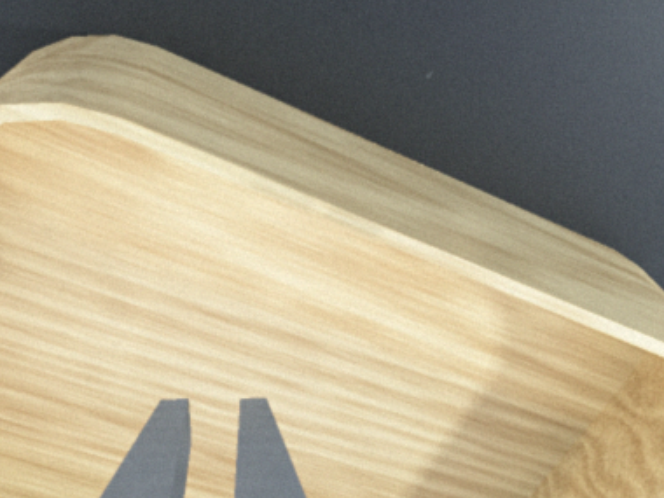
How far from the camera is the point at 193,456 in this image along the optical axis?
0.207 m

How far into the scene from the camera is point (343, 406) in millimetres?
204

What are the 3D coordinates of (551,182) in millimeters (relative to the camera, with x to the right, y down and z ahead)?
(56, -17, 180)

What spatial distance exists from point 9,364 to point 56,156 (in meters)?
0.064

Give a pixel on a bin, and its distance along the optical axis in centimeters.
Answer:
(252,294), 18.2 centimeters

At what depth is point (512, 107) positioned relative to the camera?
0.169 metres

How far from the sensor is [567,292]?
13.9 centimetres

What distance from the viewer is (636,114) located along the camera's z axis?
17.3 centimetres

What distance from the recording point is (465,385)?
0.206 meters

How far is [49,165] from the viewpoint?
15.8 cm

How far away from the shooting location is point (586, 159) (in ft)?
0.584

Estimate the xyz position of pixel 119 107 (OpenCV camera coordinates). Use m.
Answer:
(-0.035, -0.023, 0.110)
